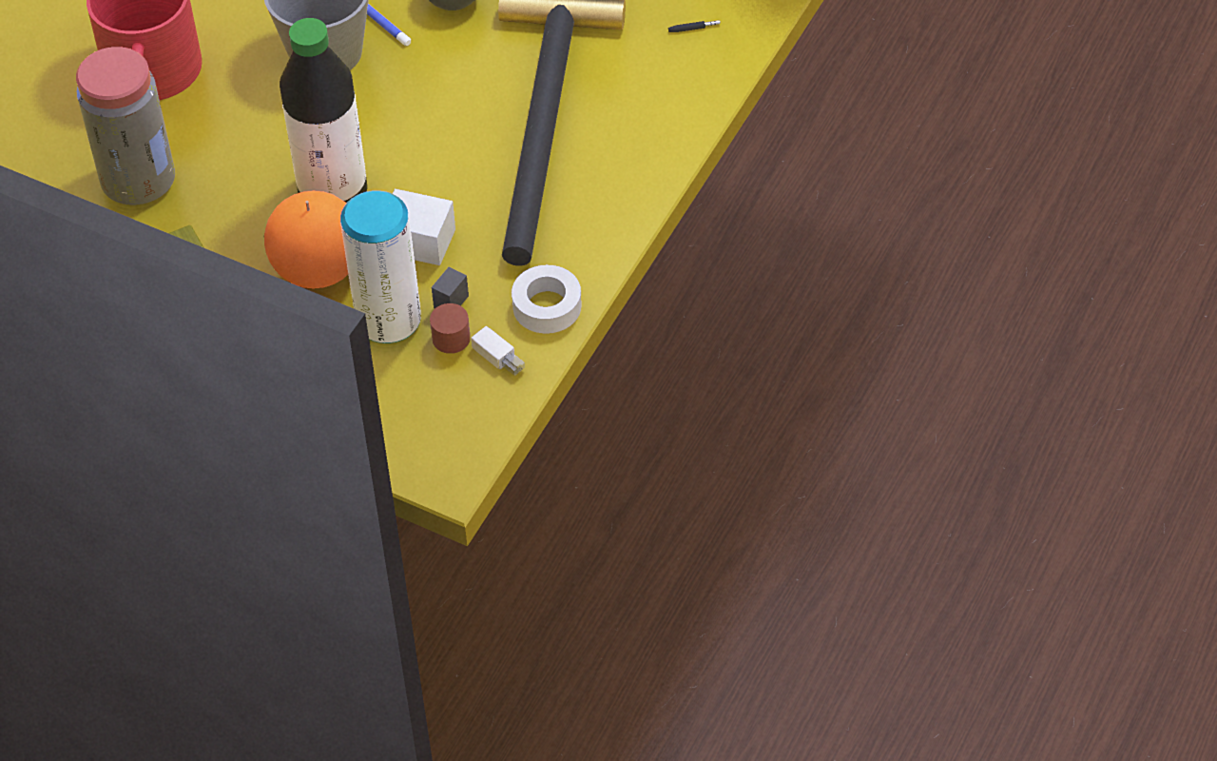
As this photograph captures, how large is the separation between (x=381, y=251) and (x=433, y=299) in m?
0.12

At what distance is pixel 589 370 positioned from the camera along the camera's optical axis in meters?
2.89

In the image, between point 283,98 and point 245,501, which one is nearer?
point 245,501

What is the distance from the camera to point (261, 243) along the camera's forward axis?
7.219 feet

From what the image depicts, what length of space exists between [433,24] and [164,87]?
244mm

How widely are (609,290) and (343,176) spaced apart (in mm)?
241

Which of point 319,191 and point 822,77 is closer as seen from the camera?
point 319,191

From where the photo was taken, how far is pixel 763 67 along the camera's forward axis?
2.31 metres

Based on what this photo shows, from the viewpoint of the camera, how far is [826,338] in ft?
9.54

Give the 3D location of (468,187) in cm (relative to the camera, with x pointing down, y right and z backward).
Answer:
(-16.3, -11.9, -223.3)

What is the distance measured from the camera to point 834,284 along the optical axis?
295.2cm

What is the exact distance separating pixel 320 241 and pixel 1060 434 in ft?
3.34

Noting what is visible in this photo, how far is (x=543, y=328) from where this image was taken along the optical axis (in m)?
2.13

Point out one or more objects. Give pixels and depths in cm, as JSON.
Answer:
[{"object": "plug", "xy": [691, 26], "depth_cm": 233.4}, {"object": "can", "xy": [381, 264], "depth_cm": 205.1}]

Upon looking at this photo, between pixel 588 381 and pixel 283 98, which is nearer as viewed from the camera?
pixel 283 98

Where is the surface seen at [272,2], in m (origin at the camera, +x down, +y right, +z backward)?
(-0.327, -0.291, -2.285)

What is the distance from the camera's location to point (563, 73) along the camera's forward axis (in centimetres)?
228.8

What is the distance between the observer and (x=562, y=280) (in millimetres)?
2146
